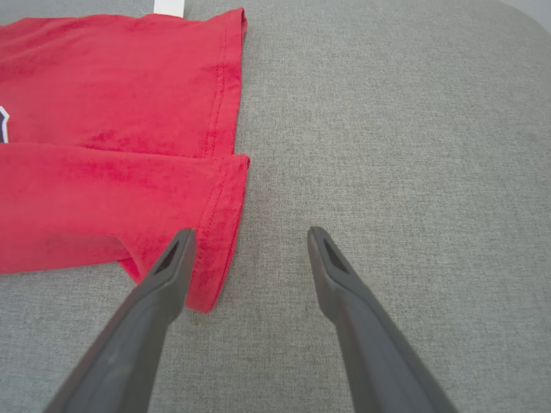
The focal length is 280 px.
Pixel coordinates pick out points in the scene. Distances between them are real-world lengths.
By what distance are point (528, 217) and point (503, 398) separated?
0.10 m

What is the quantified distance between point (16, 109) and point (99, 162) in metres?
0.09

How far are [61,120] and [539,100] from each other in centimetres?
34.8

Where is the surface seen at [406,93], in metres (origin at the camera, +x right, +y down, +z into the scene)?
(0.096, -0.083, 0.209)

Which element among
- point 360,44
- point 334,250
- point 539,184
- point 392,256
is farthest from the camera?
point 360,44

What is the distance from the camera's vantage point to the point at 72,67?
19.3 cm

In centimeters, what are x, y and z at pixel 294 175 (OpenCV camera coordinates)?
(1.2, -1.8, 16.9)

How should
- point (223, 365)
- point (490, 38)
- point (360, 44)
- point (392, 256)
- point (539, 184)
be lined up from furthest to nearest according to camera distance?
point (490, 38) → point (360, 44) → point (539, 184) → point (392, 256) → point (223, 365)

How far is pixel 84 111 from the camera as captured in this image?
0.17 m

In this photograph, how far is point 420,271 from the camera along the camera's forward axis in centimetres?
15.1

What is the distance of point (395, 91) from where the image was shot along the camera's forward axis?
209 mm

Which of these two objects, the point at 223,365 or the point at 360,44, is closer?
the point at 223,365

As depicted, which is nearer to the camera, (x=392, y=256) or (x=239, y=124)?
(x=392, y=256)

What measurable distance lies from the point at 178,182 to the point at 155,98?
0.07 meters

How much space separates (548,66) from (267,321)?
329 millimetres

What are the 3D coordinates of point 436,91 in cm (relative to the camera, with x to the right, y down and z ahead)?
(12.0, -8.6, 21.3)

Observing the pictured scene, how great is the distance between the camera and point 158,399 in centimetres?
12.2

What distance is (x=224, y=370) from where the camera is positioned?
12.8cm

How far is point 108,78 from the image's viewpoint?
0.19 m

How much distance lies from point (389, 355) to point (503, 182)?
173 millimetres

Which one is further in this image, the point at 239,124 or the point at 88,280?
the point at 239,124

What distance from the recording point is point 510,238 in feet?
0.53

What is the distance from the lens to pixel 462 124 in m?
0.20
